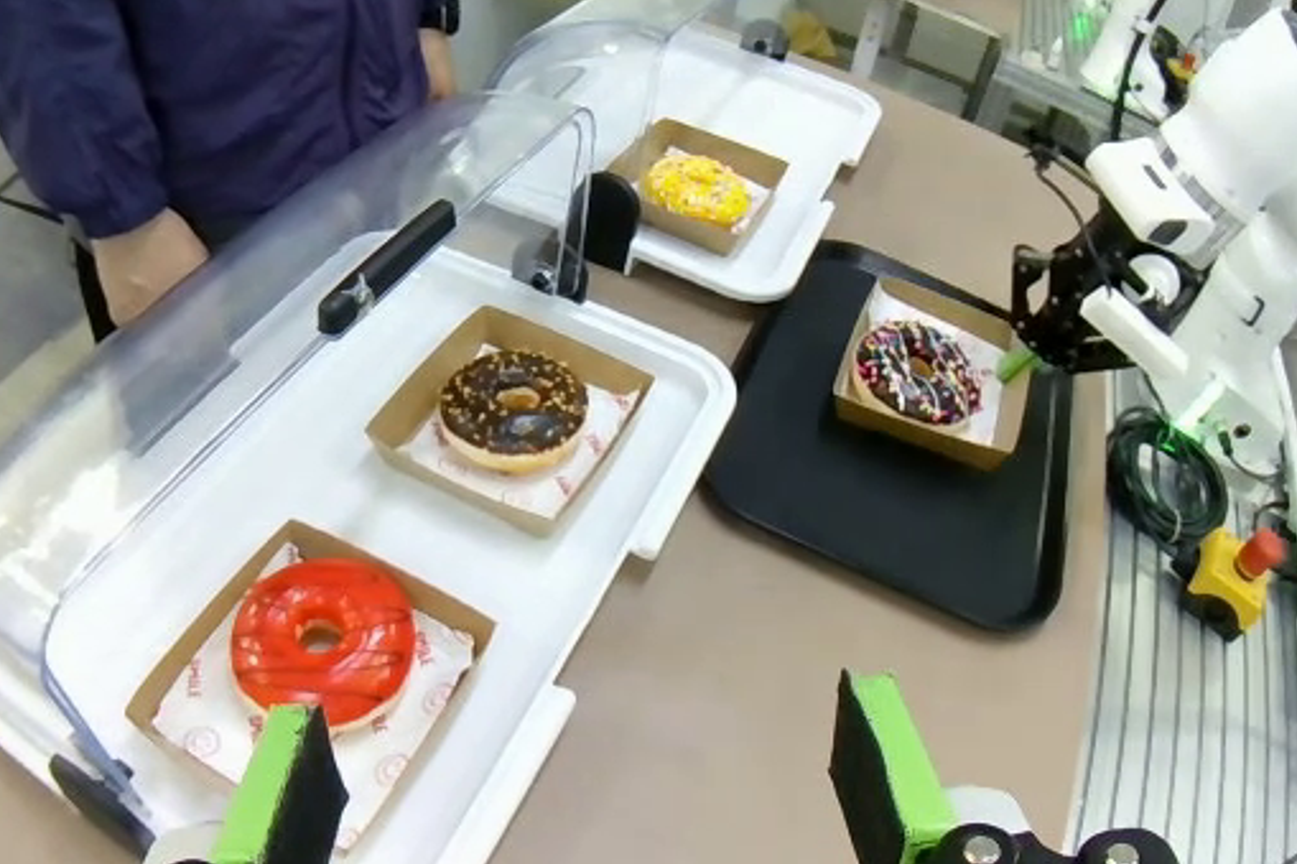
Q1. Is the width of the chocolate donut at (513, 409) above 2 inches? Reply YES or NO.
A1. YES

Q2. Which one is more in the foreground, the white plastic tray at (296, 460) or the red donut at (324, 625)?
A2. red donut

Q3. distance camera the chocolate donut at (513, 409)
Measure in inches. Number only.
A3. 22.5

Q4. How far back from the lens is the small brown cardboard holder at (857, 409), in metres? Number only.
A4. 0.603

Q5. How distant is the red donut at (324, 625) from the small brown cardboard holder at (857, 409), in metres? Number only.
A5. 0.377

